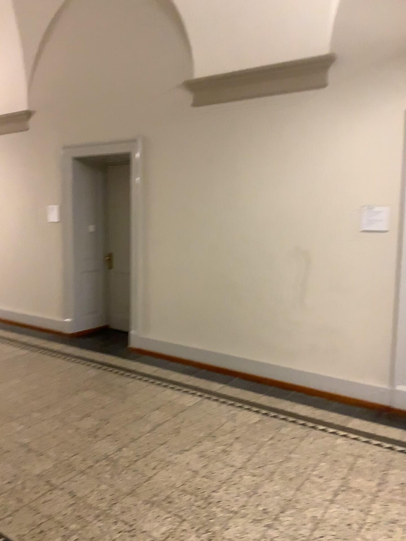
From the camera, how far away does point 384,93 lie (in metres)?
3.66

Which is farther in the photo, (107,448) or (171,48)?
(171,48)

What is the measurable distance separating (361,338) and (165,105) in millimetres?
3166

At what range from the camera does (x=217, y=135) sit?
4602 millimetres

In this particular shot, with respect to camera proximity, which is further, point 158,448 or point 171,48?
point 171,48

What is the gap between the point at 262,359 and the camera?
4504 millimetres

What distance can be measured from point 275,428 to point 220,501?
37.4 inches

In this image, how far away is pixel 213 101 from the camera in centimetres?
459

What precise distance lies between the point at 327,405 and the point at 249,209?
196cm

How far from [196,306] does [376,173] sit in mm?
2267

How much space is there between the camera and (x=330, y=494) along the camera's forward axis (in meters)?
2.59

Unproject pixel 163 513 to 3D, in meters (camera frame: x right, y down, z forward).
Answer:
(-0.21, 1.34, 2.41)

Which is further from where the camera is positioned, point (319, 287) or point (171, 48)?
point (171, 48)

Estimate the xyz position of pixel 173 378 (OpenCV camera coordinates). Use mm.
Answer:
(-282, 1115, 4395)

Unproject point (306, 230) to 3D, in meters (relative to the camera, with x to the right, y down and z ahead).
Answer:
(0.96, -0.32, 4.13)

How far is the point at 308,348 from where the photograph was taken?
421 centimetres

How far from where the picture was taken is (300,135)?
13.5 ft

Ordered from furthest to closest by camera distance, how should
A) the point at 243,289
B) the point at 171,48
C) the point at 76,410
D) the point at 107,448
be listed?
the point at 171,48 → the point at 243,289 → the point at 76,410 → the point at 107,448

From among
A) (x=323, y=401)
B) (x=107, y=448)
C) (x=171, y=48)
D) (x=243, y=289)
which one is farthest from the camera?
(x=171, y=48)

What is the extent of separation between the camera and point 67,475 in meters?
2.73

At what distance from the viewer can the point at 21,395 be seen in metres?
3.90

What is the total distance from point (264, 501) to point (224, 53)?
3953mm

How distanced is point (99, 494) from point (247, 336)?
7.70 feet
